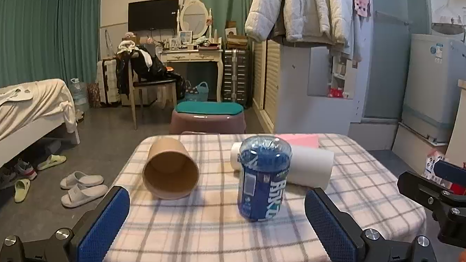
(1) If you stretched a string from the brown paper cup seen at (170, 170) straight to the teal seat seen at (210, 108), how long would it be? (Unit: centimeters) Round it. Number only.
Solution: 61
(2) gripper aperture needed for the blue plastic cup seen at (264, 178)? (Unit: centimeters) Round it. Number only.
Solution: 6
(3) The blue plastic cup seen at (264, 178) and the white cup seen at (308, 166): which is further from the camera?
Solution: white cup
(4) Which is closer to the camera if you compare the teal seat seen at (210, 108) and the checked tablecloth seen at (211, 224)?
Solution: checked tablecloth
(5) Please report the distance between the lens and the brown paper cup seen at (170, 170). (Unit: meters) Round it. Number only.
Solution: 0.40
